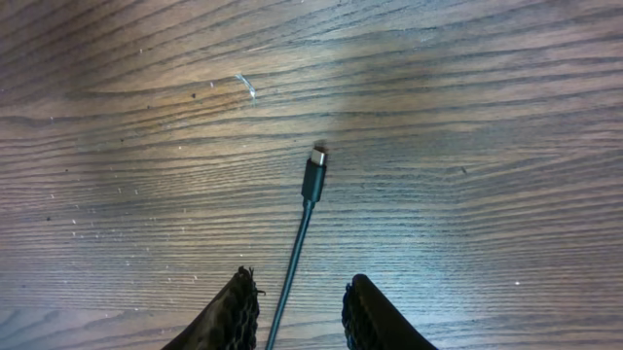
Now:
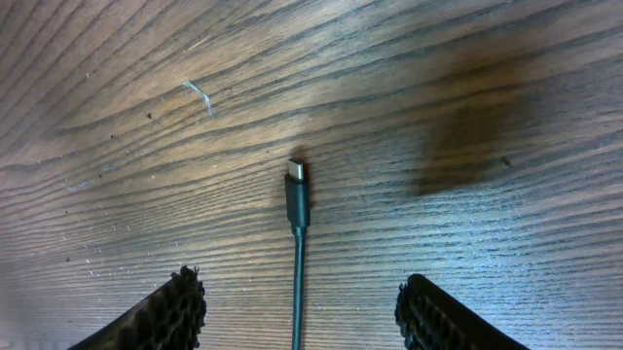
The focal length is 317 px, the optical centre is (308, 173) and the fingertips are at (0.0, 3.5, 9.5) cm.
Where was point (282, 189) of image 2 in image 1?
[300, 171]
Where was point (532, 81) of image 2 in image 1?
[486, 121]
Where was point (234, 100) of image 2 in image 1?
[277, 96]
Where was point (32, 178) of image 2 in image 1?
[36, 132]
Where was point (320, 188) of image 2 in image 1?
[331, 174]
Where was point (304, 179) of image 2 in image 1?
[323, 164]
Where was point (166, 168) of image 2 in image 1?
[197, 142]
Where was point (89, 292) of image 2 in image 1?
[63, 254]
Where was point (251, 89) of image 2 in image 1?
[294, 91]
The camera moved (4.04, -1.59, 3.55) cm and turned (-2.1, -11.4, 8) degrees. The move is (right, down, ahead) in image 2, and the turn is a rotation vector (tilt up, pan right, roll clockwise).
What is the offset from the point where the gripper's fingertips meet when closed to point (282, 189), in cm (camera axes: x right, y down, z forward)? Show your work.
In image 1: (300, 171)
Lens distortion: small
Corrected for the turn = (300, 171) rotated by (2.1, 11.4, -8) degrees = (362, 156)
Shift in x = 362 − 282 = 80 px
Pixels from centre = 362 − 308 = 54 px
Depth = (focal length × move right − pixels from centre × move ahead) / shift = (317 × 4.04 − 54 × 3.55) / 80 = (1280.68 − 191.7) / 80 = 1088.98 / 80 = 13.6 cm
Right of the camera = (x − centre x) × depth / focal length = (282 − 308) × 13.6 / 317 = -1.1 cm
Down from the camera = (y − centre y) × depth / focal length = (189 − 173) × 13.6 / 317 = 0.7 cm
Offset = (right, down, depth) − fingertips = (-1.1, 0.7, 13.6) − (0.0, 3.5, 9.5) = (-1.1, -2.8, 4.1) cm
If I closed now, would that point be between the fingertips? no
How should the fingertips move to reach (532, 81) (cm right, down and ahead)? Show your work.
In image 1: (486, 121)
Lens distortion: small
Corrected for the turn = (486, 121) rotated by (2.1, 11.4, -8) degrees = (571, 67)
Shift in x = 571 − 532 = 39 px
Pixels from centre = 571 − 308 = 263 px
Depth = (focal length × move right − pixels from centre × move ahead) / shift = (317 × 4.04 − 263 × 3.55) / 39 = (1280.68 − 933.65) / 39 = 347.03 / 39 = 8.9 cm
Right of the camera = (x − centre x) × depth / focal length = (532 − 308) × 8.9 / 317 = 6.3 cm
Down from the camera = (y − centre y) × depth / focal length = (81 − 173) × 8.9 / 317 = -2.6 cm
Offset = (right, down, depth) − fingertips = (6.3, -2.6, 8.9) − (0.0, 3.5, 9.5) = (6.3, -6.1, -0.6) cm
If I closed now, would that point be between the fingertips? no
